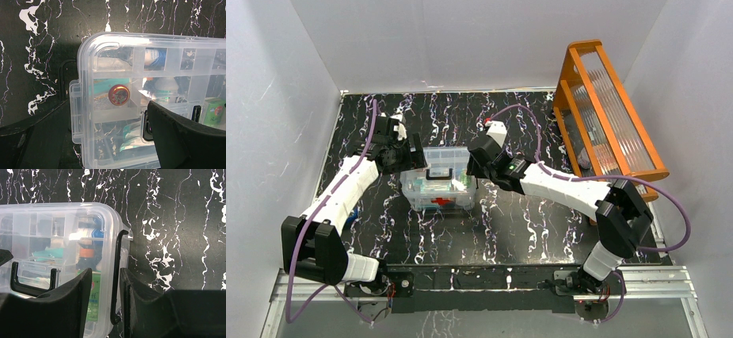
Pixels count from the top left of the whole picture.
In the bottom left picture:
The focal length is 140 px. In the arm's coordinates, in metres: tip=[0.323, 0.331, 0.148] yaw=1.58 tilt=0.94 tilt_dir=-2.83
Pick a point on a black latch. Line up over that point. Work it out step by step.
Black latch: pixel (115, 271)
Where the gripper would land: (106, 270)
Error right in the image ≈ 0.009 m
Error up in the image ≈ -0.002 m
Image right, in the arm's axes = (cos(yaw), sin(yaw)) = (cos(1.58), sin(1.58)) = (-0.009, 1.000)
Image up, in the arm's axes = (-sin(yaw), cos(yaw)) = (-1.000, -0.009)
Move = error right × image right + error up × image up = 0.009 × (-0.009, 1.000) + (-0.002) × (-1.000, -0.009) = (0.002, 0.009) m
Goal = tip + move = (0.323, 0.331) + (0.002, 0.009) = (0.325, 0.340) m
Distance to move = √(0.002² + 0.009²) = 0.009 m
Lined up to begin with (within 0.02 m)? 0.009 < 0.02, so yes
